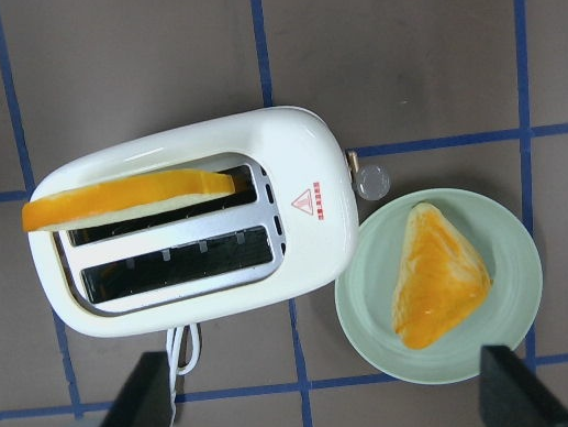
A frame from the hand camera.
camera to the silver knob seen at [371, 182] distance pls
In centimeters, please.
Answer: 49.7 cm
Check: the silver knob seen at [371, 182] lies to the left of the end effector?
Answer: No
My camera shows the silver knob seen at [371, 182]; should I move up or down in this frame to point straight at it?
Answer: Up
